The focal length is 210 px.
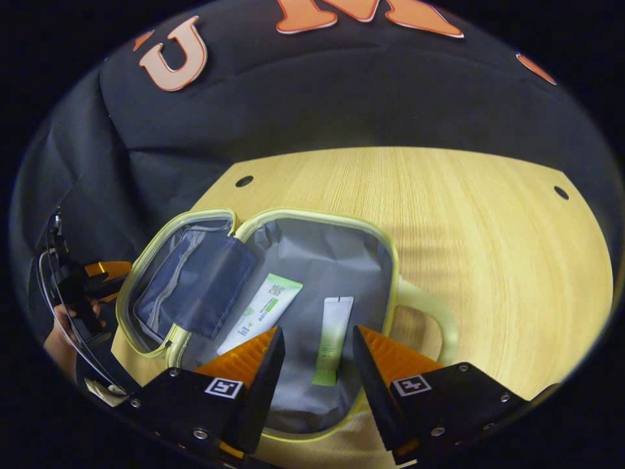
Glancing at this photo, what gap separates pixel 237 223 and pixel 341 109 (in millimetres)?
352

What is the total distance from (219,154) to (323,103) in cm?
38.1

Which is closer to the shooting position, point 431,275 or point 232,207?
point 431,275

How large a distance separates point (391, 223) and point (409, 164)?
0.21 metres

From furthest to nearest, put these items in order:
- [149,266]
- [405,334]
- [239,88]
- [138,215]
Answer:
[138,215] → [239,88] → [149,266] → [405,334]

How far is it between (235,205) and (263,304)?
1.033 ft

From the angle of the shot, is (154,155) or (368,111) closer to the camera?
(368,111)

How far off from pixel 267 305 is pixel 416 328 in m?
0.19

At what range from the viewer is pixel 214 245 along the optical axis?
1.082 ft

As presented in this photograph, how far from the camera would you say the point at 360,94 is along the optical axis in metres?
0.34

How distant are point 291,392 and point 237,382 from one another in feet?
0.56

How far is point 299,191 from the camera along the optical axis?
44.4 cm

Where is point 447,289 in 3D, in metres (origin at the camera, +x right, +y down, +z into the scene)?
(0.178, 0.080, 0.227)

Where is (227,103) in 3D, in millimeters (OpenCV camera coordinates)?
(-216, -380, 402)

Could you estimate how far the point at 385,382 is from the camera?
0.07 m

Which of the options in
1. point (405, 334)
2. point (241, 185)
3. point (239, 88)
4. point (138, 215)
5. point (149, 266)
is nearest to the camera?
point (405, 334)

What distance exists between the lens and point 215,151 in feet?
1.88

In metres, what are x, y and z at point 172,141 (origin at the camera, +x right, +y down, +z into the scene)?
(-0.475, -0.367, 0.531)

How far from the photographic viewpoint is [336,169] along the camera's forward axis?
46.5 cm

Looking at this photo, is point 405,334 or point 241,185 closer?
point 405,334

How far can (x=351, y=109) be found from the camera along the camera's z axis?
37.8 cm

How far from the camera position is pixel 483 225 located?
0.881 ft

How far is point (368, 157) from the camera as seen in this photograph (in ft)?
1.54
